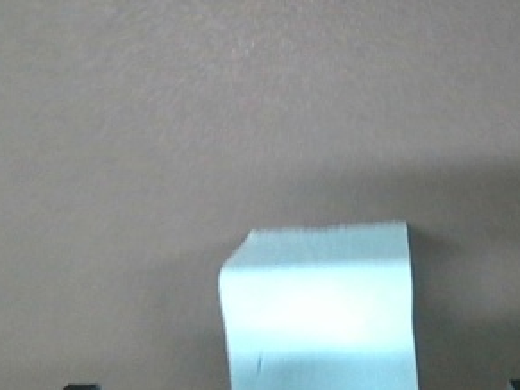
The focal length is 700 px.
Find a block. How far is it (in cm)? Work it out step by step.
Location: (322, 346)
Edges: (228, 356), (415, 342)
Apparent span = √((415 − 228)² + (356 − 342)²) = 188 px
Actual span ≈ 5.6 cm
Distance = focal length × actual span ÷ apparent span = 700 × 5.6 ÷ 188 = 20.9 cm
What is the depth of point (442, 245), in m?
0.25
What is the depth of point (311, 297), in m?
0.20
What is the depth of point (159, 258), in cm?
25.7
